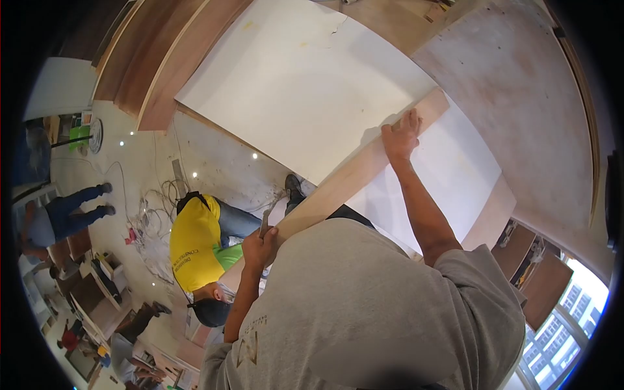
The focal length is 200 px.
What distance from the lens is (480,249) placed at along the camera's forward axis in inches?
10.22

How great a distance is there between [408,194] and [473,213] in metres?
0.461

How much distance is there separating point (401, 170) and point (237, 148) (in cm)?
113.0

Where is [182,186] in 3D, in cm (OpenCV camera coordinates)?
(-102.1, -10.9, 126.7)

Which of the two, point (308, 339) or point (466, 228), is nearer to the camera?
point (308, 339)

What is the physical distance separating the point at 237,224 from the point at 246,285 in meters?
0.739

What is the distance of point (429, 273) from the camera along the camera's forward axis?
22.3 cm

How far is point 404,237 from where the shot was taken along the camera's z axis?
1.980 ft

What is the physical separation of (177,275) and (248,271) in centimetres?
65.0

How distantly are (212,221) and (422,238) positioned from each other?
0.983m

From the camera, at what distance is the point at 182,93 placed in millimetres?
428

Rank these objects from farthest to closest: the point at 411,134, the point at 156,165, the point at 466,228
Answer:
the point at 156,165 → the point at 466,228 → the point at 411,134

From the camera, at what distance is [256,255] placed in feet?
1.541

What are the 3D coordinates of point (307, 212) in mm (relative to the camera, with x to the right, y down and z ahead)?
(-25, 33, 538)

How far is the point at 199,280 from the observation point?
30.91 inches

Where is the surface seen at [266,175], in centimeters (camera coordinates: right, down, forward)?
(-33.5, -16.6, 130.0)

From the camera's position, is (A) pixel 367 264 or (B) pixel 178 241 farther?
(B) pixel 178 241

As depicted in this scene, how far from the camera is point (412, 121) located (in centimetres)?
44.3

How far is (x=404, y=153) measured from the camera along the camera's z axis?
434 millimetres

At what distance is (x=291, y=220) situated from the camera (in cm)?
54.5

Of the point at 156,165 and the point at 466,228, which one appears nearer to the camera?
the point at 466,228

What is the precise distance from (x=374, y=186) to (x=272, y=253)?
13.36 inches

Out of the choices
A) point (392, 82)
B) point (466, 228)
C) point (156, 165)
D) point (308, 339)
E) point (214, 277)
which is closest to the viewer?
point (308, 339)
